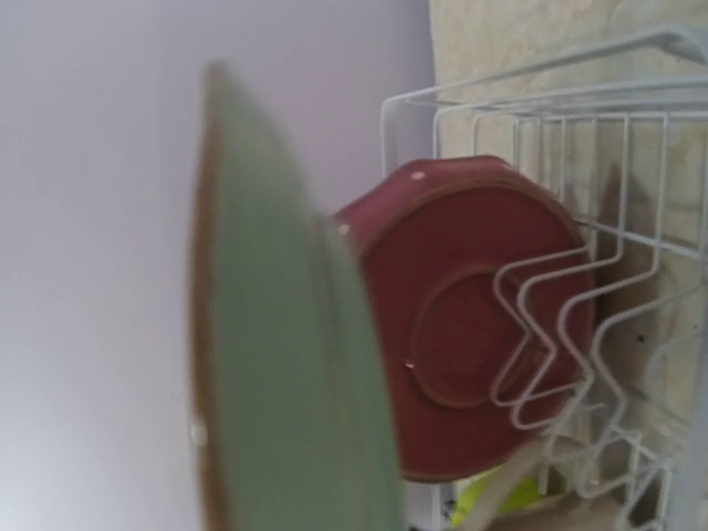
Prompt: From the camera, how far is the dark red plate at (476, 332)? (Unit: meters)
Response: 0.295

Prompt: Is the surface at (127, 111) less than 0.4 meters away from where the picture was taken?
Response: No.

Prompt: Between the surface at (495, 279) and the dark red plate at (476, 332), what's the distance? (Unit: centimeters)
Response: 3.0

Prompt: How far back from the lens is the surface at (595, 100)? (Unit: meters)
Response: 0.326

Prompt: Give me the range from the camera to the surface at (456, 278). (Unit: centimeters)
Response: 28.5

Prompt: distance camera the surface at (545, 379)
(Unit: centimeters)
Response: 31.7

